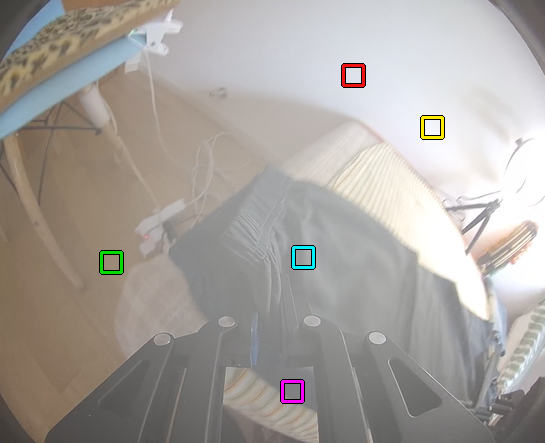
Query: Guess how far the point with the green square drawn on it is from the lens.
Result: 373 mm
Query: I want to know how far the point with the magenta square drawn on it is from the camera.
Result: 95 mm
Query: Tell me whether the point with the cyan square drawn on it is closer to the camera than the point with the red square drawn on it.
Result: yes
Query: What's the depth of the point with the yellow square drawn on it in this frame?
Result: 402 mm
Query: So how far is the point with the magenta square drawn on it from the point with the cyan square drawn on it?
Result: 86 mm
